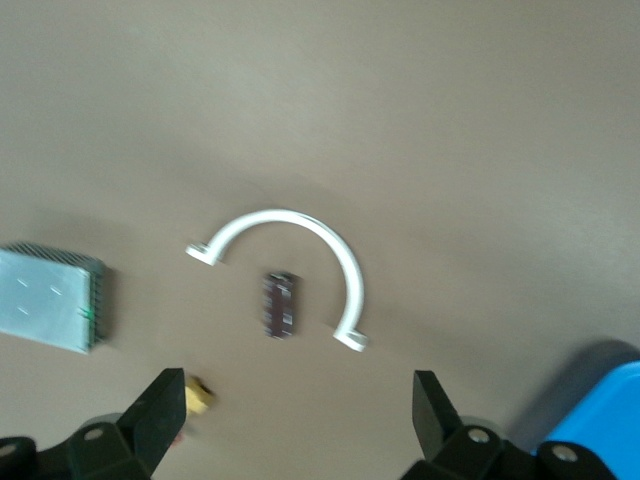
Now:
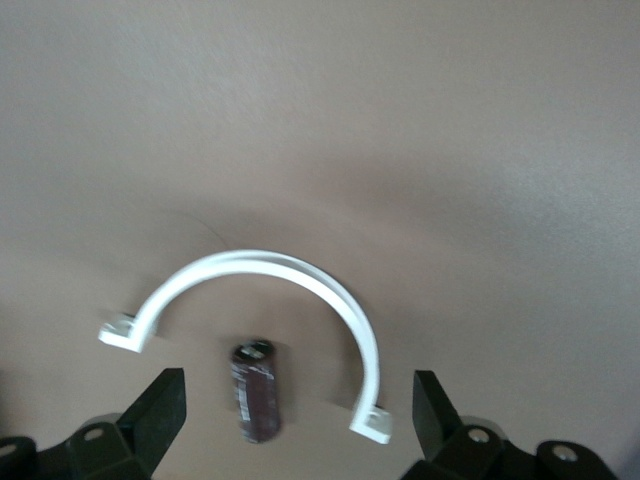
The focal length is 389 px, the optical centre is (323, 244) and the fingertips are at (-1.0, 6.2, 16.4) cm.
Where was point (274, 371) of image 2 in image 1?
[291, 292]
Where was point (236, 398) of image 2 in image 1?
[263, 303]
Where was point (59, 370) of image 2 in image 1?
[155, 276]
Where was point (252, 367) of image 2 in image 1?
[277, 285]
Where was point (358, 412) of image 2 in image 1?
[340, 328]
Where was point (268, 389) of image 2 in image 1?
[285, 302]
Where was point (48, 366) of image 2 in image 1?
[149, 272]
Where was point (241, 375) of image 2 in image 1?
[269, 287]
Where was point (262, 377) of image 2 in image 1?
[283, 293]
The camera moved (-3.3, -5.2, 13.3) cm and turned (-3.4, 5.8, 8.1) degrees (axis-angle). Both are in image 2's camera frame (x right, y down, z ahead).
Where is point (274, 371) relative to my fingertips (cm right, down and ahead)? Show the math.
Same point in image 1: (291, 292)
Lens distortion: small
Corrected for the turn = (291, 292) rotated by (3.4, -5.8, -8.1) degrees = (257, 276)
Disparity in y = 276 - 371 = -95 px
Pixels from centre = 276 - 244 = 32 px
Depth = (focal length · move down - pixels from centre · move ahead) / disparity = (389 · (-5.2) - 32 · 13.3) / (-95) = (-2022.8 - 425.6) / (-95) = -2448.4 / (-95) = 25.8 cm
Right of the camera = (x - centre x) · depth / focal length = (274 - 323) · 25.8 / 389 = -3.2 cm
Down from the camera = (y - centre y) · depth / focal length = (371 - 244) · 25.8 / 389 = 8.4 cm
Offset = (right, down, depth) - fingertips = (-3.2, 8.4, 25.8) - (-1.0, 6.2, 16.4) = (-2.2, 2.2, 9.4) cm
Between the fingers? no
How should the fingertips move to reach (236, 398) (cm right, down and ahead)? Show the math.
Same point in image 1: (263, 303)
Lens distortion: small
Corrected for the turn = (263, 303) rotated by (3.4, -5.8, -8.1) degrees = (230, 291)
Disparity in y = 291 - 398 = -107 px
Pixels from centre = 291 - 244 = 47 px
Depth = (focal length · move down - pixels from centre · move ahead) / disparity = (389 · (-5.2) - 47 · 13.3) / (-107) = (-2022.8 - 625.1) / (-107) = -2647.9 / (-107) = 24.7 cm
Right of the camera = (x - centre x) · depth / focal length = (236 - 323) · 24.7 / 389 = -5.5 cm
Down from the camera = (y - centre y) · depth / focal length = (398 - 244) · 24.7 / 389 = 9.8 cm
Offset = (right, down, depth) - fingertips = (-5.5, 9.8, 24.7) - (-1.0, 6.2, 16.4) = (-4.5, 3.6, 8.3) cm
Between the fingers? no
